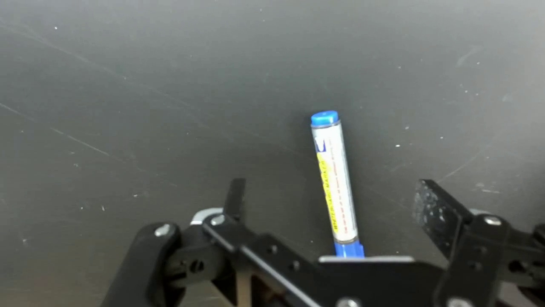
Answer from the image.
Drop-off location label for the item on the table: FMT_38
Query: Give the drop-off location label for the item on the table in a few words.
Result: FMT_38
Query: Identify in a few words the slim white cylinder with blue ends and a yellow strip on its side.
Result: A blue marker
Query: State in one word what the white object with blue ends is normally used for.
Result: Writing
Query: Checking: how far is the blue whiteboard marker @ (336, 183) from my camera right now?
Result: around 207 mm
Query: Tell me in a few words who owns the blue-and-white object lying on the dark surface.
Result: Can't tell from the photo
